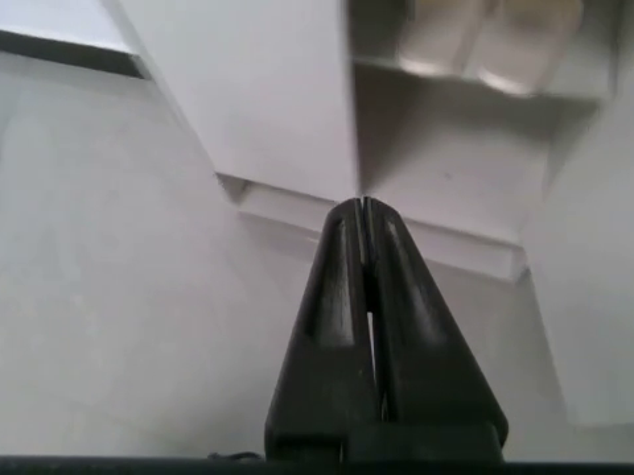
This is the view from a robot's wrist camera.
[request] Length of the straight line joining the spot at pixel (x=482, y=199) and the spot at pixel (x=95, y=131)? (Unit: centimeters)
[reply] Approximately 95.5 cm
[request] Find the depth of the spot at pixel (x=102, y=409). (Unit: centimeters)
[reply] Approximately 81.9 cm
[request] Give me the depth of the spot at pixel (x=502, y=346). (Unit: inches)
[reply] Approximately 28.8 in
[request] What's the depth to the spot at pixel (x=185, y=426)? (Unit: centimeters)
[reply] Approximately 78.2 cm
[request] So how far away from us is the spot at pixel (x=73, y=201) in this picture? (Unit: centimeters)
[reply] Approximately 102.1 cm
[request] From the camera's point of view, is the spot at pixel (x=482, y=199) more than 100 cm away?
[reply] No
